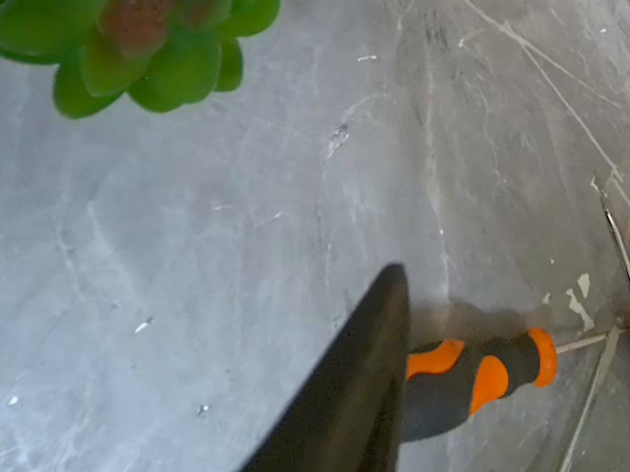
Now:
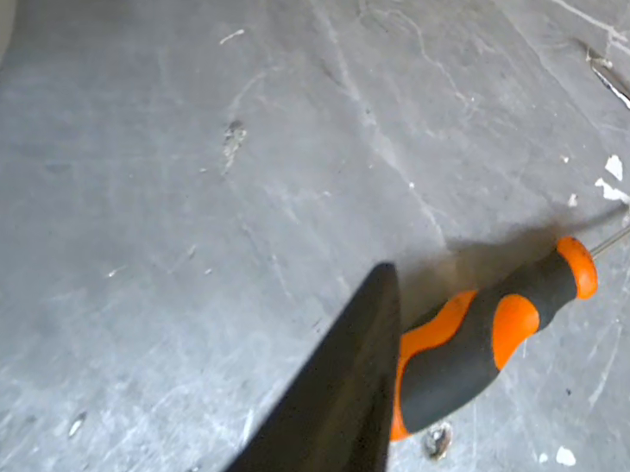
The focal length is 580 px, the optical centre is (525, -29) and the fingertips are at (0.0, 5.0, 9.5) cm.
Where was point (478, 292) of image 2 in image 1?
[466, 344]
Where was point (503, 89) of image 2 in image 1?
[528, 181]
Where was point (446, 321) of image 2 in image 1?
[443, 356]
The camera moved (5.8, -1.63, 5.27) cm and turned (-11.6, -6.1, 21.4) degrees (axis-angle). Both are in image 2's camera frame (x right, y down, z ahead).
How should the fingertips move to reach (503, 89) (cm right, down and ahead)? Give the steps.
In image 1: (528, 181)
Lens distortion: small
With the camera's turn undone = (528, 181) rotated by (11.6, 6.1, -21.4) degrees = (640, 34)
Parallax in x = 640 - 503 = 137 px
Pixels from centre = 640 - 525 = 115 px
Depth = (focal length · move right - pixels from centre · move ahead) / parallax = (580 · 5.8 - 115 · 5.27) / 137 = (3364 - 606.05) / 137 = 2757.95 / 137 = 20.1 cm
Right of the camera ≈ -0.8 cm
Down from the camera ≈ 3.8 cm
Offset = (right, down, depth) - fingertips = (-0.8, 3.8, 20.1) - (0.0, 5.0, 9.5) = (-0.8, -1.2, 10.6) cm
Would closing now pinch that exact spot? no
